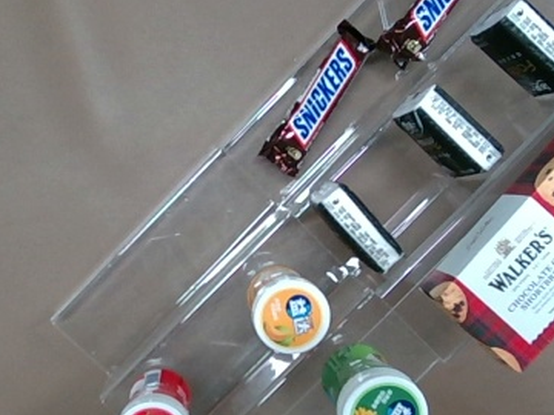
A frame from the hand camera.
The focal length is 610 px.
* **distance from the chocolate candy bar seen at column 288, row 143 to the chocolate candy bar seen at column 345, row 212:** 11 cm
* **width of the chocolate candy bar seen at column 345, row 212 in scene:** 3 cm
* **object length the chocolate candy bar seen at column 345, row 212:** 8 cm
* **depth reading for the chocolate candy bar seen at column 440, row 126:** 42 cm
